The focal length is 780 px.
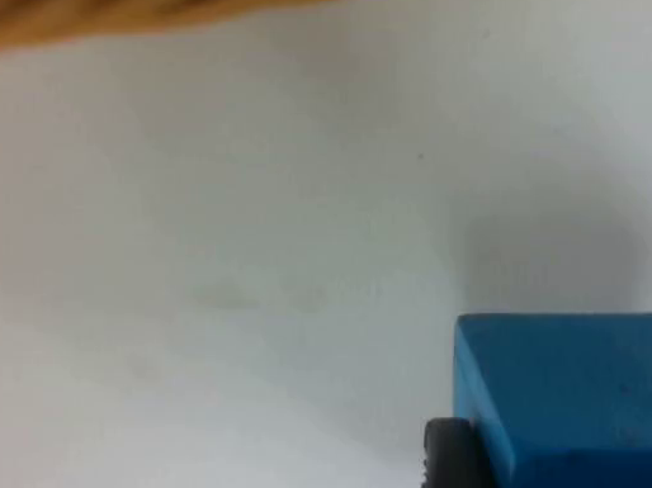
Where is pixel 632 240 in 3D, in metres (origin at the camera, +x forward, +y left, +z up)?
(0.155, -0.061, 0.001)

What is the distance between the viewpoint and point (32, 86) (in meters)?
0.15

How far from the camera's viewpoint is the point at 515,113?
149mm

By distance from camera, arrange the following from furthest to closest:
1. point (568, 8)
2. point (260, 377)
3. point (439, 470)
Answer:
1. point (260, 377)
2. point (568, 8)
3. point (439, 470)

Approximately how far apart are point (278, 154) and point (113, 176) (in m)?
0.03

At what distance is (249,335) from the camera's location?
16.4 centimetres

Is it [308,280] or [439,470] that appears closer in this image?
[439,470]

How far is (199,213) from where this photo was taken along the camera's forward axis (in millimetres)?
157

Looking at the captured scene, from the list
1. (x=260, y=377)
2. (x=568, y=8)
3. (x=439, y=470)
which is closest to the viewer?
(x=439, y=470)

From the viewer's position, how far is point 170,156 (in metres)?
0.15

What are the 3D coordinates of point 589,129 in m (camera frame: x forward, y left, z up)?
(0.149, -0.050, 0.022)

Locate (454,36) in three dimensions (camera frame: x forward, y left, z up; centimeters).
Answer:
(14.6, -2.4, 3.9)

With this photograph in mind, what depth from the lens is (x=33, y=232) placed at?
16.0cm

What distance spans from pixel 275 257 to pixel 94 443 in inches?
2.35

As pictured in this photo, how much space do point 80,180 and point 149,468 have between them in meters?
0.07

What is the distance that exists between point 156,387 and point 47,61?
70mm

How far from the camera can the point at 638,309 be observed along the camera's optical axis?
159 millimetres

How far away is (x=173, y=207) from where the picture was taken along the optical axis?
157 mm

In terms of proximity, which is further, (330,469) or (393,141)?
(330,469)

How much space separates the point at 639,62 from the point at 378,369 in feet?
0.26

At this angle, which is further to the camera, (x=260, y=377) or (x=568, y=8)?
(x=260, y=377)

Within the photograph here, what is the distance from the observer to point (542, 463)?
89mm
